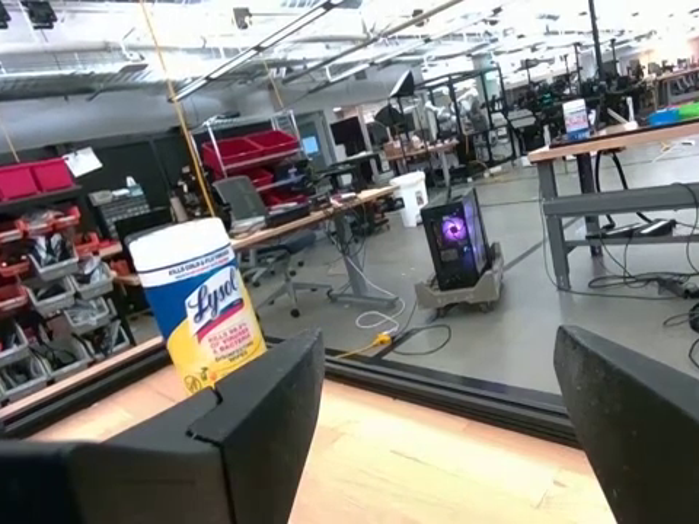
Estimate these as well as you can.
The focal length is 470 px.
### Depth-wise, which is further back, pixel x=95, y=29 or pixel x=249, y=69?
pixel x=249, y=69

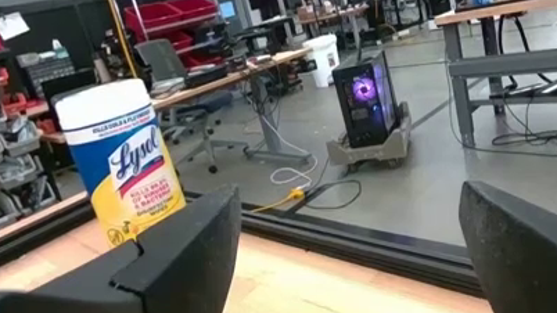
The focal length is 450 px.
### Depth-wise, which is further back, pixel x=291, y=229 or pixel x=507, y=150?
pixel x=507, y=150

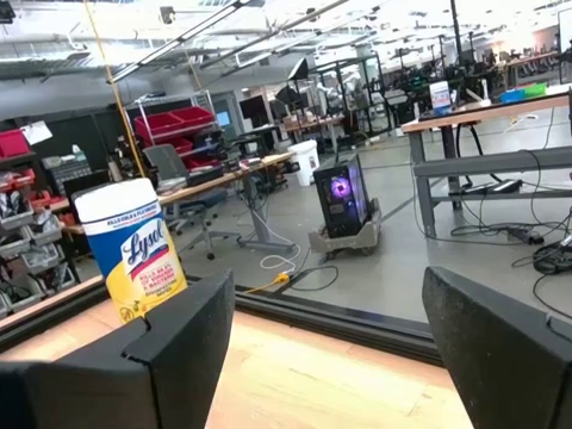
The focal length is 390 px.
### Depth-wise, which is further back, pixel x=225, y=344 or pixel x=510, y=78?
pixel x=510, y=78

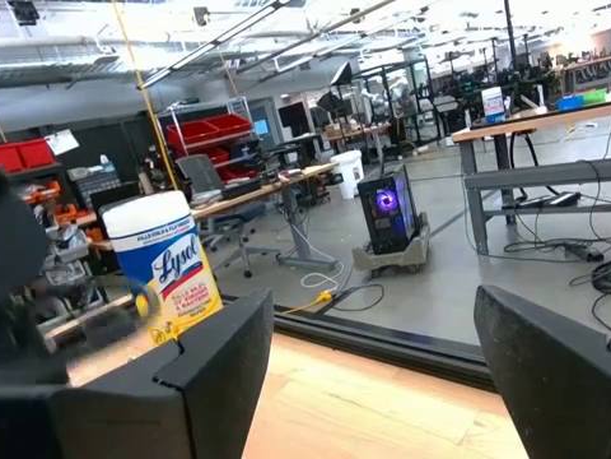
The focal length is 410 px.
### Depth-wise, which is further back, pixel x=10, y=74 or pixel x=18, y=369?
pixel x=10, y=74

